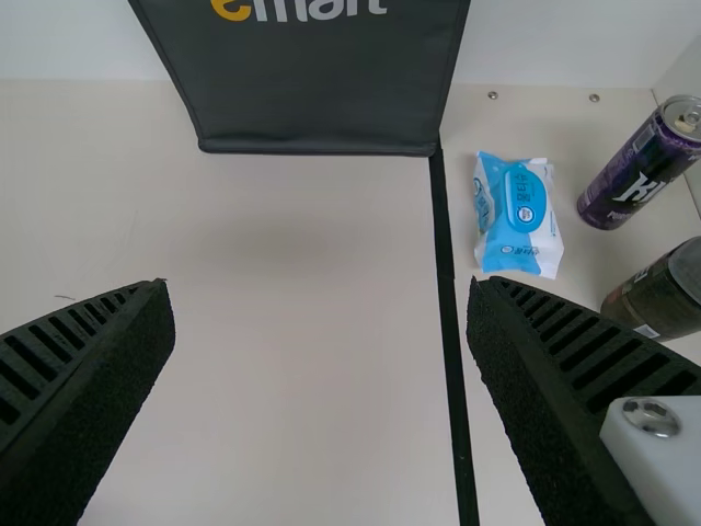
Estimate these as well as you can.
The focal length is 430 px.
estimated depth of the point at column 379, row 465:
39 cm
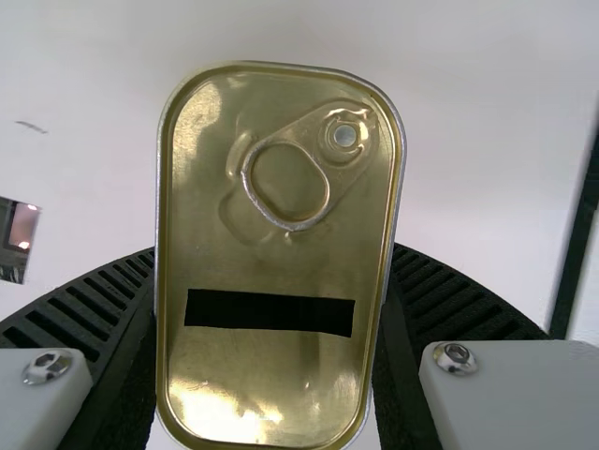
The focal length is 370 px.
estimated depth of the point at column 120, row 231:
27 cm
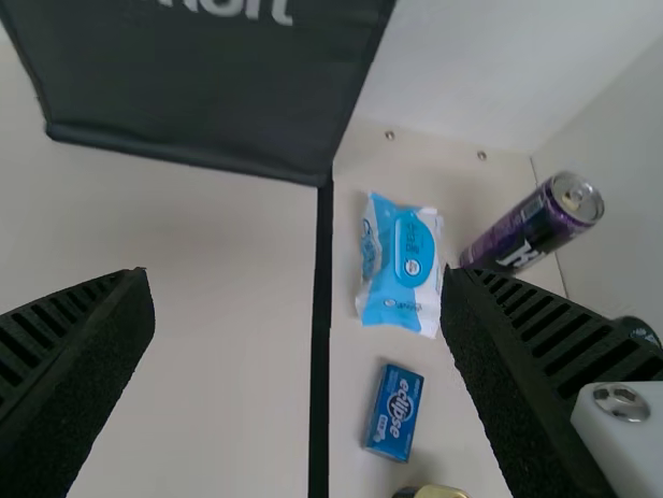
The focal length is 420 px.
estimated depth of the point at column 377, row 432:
37 cm
